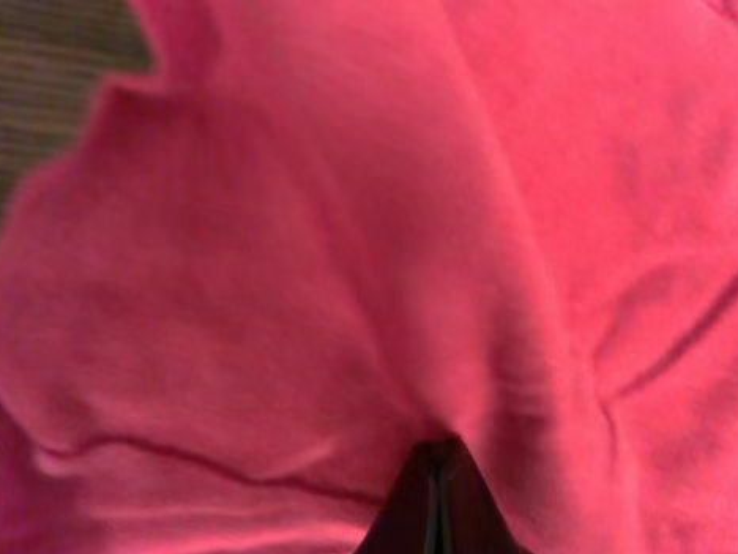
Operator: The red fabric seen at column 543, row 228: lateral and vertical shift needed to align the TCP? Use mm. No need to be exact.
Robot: Right by 21mm / up by 37mm.
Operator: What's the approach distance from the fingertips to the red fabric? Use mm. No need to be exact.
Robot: Roughly 28mm.
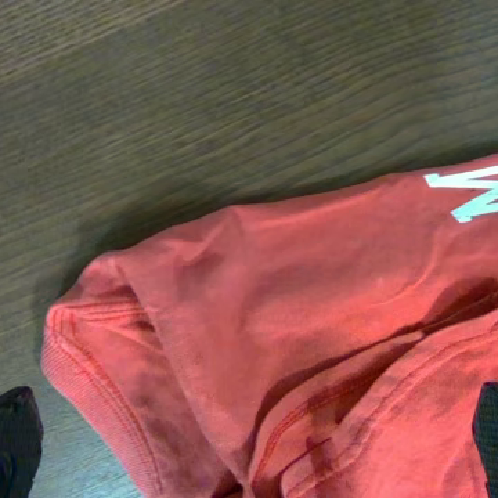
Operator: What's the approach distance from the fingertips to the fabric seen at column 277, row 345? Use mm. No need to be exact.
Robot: Roughly 95mm.
